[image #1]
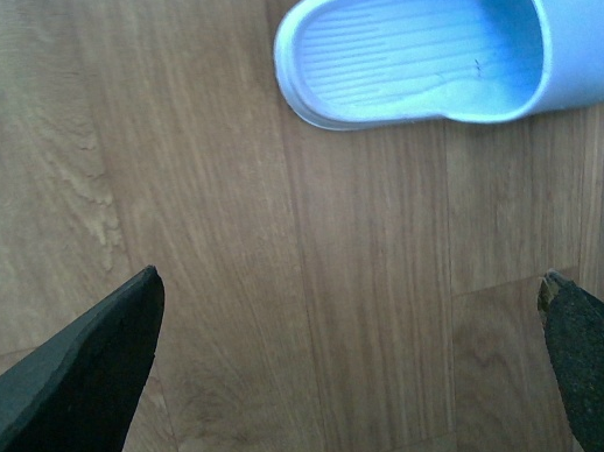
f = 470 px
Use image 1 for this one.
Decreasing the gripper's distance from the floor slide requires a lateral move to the right.
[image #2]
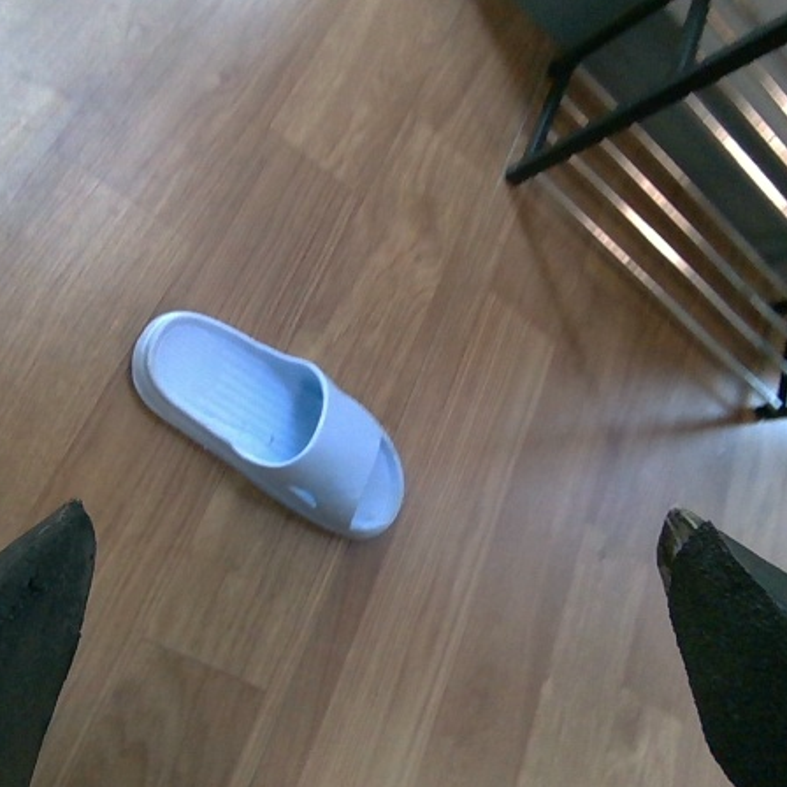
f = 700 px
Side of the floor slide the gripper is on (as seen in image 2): right
